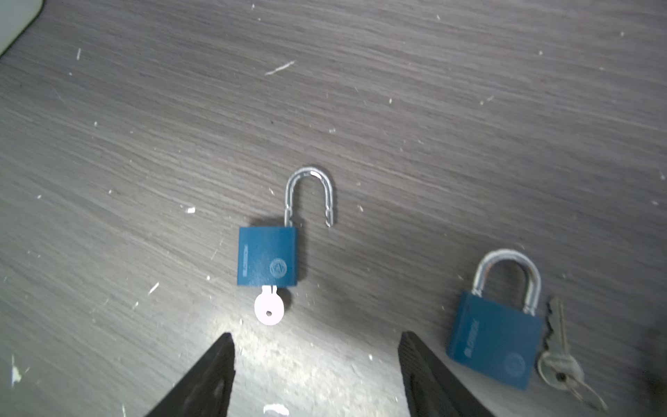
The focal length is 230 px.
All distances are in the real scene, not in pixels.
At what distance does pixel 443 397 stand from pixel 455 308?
0.086 m

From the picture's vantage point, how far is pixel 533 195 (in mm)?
136

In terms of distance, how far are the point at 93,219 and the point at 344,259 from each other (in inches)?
7.72

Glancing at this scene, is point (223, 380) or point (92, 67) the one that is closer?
point (223, 380)

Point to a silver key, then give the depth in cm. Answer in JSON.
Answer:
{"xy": [268, 308], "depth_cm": 14.5}

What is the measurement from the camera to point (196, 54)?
185 mm

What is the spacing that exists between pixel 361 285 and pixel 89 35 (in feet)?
0.993

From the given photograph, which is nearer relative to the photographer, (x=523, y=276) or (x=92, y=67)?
(x=523, y=276)

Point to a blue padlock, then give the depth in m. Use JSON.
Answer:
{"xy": [266, 258], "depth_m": 0.141}

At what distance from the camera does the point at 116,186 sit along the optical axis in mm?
182

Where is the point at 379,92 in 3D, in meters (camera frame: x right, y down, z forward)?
(0.041, -0.076, 0.158)

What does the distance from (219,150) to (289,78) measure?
71mm

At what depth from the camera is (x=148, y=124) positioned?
184 mm

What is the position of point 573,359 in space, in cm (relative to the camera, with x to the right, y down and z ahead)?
(13.4, 7.3, 12.3)

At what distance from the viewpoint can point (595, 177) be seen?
0.435 ft

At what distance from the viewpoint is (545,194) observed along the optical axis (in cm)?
13.5

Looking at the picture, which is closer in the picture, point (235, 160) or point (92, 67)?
point (235, 160)

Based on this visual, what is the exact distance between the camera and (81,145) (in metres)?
0.192

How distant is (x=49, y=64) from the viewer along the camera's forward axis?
0.209m
